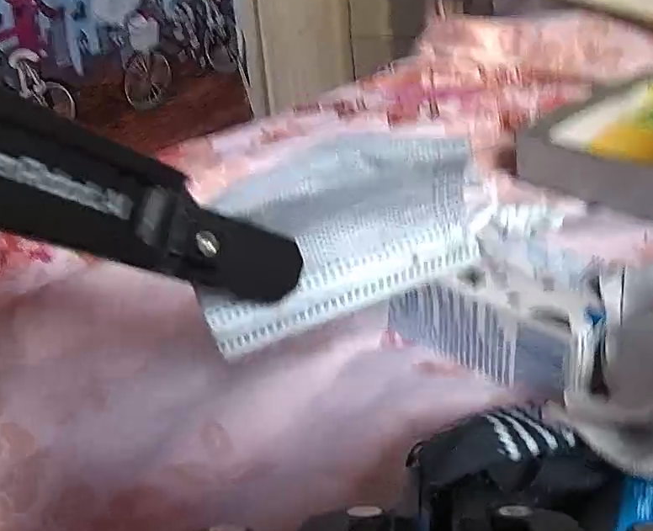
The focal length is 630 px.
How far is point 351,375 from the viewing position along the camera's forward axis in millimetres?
289

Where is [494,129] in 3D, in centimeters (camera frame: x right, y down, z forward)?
(16.8, -14.5, 62.8)

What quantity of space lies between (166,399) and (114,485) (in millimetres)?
63

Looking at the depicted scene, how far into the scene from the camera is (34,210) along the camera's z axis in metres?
0.171

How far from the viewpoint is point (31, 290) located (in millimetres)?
427

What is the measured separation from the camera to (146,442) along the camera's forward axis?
0.280m

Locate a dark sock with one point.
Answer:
(495,454)

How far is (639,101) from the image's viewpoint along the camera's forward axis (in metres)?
0.551

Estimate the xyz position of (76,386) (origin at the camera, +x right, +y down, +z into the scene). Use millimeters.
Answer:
(-134, 58, 310)

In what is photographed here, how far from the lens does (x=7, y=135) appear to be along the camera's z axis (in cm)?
16.0

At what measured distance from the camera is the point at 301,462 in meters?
0.255

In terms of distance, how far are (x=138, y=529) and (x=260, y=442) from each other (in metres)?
0.069

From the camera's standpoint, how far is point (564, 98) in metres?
0.607
